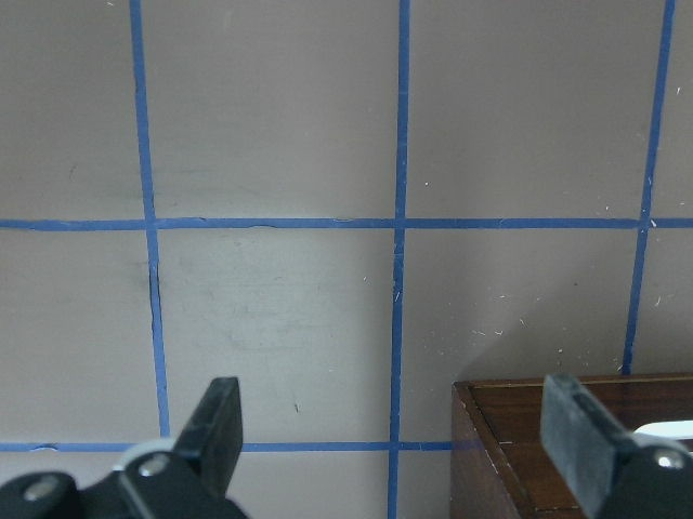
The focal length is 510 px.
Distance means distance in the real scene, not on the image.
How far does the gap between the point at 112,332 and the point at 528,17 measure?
0.492 metres

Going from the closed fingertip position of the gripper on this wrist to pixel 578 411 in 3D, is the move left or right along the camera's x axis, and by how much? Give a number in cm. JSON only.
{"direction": "right", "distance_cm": 4.1}

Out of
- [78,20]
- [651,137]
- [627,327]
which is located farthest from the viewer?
[627,327]

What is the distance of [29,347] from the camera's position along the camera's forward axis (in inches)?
19.67

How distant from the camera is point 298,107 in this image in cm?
46.2

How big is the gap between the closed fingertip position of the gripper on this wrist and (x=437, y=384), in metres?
0.374

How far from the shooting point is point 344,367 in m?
0.510

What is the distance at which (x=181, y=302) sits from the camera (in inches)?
19.45

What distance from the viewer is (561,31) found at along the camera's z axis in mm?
455

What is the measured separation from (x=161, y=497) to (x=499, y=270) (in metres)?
0.445

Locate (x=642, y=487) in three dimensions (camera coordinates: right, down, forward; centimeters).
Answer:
(4.9, 3.9, 8.7)

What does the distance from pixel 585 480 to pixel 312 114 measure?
15.93 inches

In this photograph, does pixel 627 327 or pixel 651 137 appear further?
pixel 627 327

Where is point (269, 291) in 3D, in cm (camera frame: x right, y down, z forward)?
(-8.4, 3.2, 49.4)

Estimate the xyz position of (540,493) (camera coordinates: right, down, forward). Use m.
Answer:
(0.129, 0.163, 0.349)

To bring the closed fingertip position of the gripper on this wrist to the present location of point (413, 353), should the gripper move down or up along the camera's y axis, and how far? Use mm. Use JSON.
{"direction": "down", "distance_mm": 57}

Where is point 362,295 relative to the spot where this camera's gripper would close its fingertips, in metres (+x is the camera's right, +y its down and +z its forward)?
(-0.004, -0.002, 0.337)

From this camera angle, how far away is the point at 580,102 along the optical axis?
46.6 centimetres

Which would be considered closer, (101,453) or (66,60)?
(66,60)

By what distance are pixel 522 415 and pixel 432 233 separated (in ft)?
0.601

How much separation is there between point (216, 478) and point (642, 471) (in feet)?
0.292

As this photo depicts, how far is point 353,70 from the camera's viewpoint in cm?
45.7

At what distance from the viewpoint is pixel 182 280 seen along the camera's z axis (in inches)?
19.30

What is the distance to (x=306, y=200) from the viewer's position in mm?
478

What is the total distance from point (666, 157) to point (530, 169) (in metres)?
0.130

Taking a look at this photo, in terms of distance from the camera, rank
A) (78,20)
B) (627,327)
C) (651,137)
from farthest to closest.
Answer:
(627,327), (651,137), (78,20)
